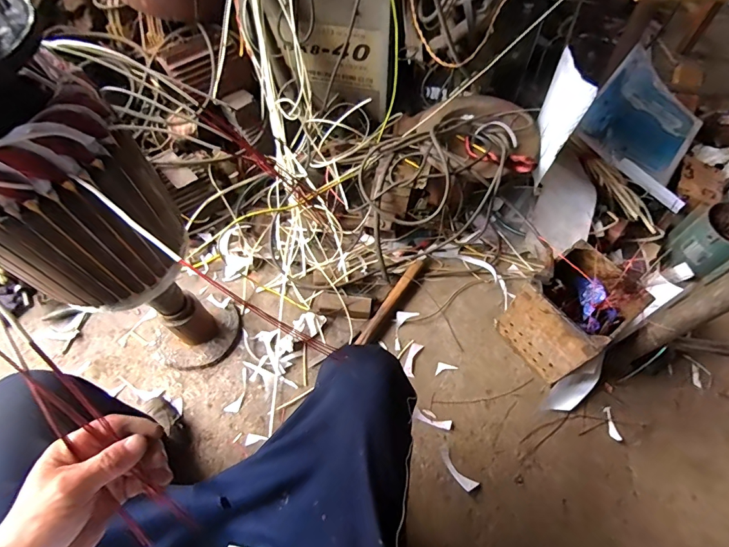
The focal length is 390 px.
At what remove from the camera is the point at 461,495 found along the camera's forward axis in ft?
2.69

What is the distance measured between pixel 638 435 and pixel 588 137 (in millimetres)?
817

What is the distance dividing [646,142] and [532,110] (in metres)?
0.40

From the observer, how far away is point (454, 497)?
2.685 ft

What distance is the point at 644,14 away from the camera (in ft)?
3.35

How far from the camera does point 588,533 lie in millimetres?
784

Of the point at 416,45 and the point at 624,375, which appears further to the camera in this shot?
the point at 416,45

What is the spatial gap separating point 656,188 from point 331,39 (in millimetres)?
1002

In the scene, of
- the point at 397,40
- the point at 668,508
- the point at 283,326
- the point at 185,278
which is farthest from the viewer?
the point at 185,278

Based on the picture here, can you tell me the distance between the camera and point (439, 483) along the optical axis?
2.731 feet

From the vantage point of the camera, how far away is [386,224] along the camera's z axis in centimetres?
104.3

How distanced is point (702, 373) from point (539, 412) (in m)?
0.40

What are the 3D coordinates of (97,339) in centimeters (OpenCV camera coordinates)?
(-68.2, 16.8, 101.0)

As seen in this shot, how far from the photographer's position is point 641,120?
3.775 feet

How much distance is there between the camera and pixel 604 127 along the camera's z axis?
1.15 m

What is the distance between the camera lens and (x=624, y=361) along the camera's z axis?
86.8 cm

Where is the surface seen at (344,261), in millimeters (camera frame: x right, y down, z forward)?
(-54, -33, 1074)

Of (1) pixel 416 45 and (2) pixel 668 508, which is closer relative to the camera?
(2) pixel 668 508

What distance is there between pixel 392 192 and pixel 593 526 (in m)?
0.85

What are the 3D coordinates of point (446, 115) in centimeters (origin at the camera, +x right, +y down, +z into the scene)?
(21.6, -41.7, 104.0)

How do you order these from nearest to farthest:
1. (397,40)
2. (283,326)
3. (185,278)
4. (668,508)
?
(283,326) → (668,508) → (397,40) → (185,278)

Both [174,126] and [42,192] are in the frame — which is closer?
[42,192]

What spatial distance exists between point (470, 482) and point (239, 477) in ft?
1.80
